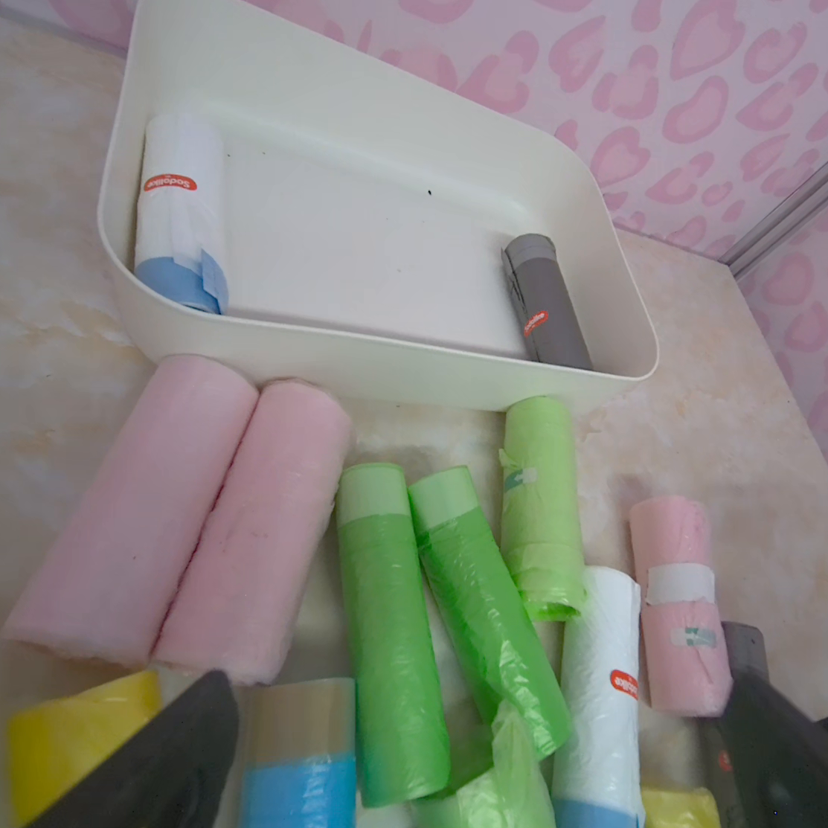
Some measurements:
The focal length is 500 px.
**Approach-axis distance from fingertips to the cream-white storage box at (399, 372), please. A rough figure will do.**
The remaining forward travel before the fingers are even with the cream-white storage box at (399, 372) is 8 inches.

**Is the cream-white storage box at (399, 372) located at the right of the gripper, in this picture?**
no

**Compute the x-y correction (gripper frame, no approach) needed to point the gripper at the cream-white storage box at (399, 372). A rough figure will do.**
The in-plane displacement from the gripper axis to the cream-white storage box at (399, 372) amounts to 2 inches left and 1 inch down.

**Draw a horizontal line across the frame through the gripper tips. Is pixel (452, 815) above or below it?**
Pixel (452, 815) appears below the gripper tips in the frame.

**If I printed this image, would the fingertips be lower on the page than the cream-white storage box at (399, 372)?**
Yes.

